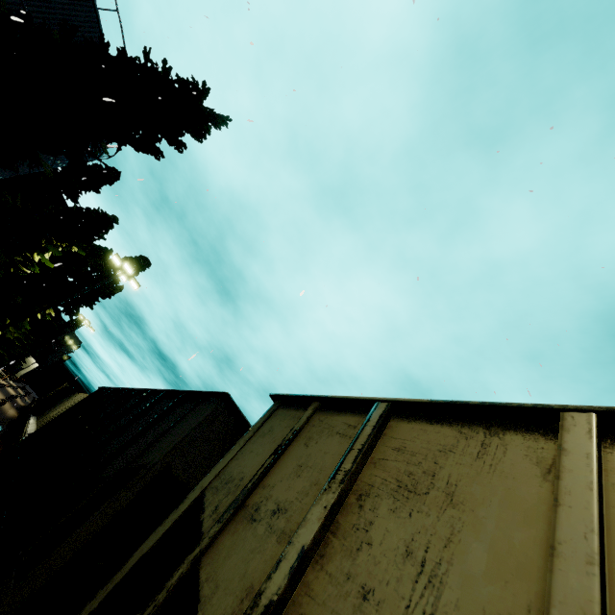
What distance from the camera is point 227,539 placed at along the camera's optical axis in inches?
81.2

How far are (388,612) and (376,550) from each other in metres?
0.25

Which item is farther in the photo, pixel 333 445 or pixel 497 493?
pixel 333 445

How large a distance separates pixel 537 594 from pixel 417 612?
0.45 meters

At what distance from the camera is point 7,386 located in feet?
149

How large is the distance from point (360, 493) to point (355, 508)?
10 cm

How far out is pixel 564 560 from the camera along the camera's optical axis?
1.08 meters

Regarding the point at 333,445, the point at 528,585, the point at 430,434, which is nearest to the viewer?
the point at 528,585

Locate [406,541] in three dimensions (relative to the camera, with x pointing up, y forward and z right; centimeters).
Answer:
(-112, 147, 48)

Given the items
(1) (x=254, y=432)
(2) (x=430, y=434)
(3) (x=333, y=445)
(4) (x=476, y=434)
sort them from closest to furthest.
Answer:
(4) (x=476, y=434)
(2) (x=430, y=434)
(3) (x=333, y=445)
(1) (x=254, y=432)

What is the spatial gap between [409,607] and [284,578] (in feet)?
2.03

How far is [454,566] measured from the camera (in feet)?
4.24

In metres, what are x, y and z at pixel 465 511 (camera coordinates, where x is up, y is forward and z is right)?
(-0.97, 1.46, 0.75)

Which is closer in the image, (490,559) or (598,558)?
(598,558)

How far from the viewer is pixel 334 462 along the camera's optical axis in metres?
2.18

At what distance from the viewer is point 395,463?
6.26 feet

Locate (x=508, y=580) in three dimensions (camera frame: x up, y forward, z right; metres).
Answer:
(-1.04, 1.17, 0.76)

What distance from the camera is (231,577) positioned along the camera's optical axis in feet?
5.89

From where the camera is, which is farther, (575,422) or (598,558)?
(575,422)

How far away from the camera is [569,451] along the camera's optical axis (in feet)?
4.53

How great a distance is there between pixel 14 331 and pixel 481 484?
48989 mm

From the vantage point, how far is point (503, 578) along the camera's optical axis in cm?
118

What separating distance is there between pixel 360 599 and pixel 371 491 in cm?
52
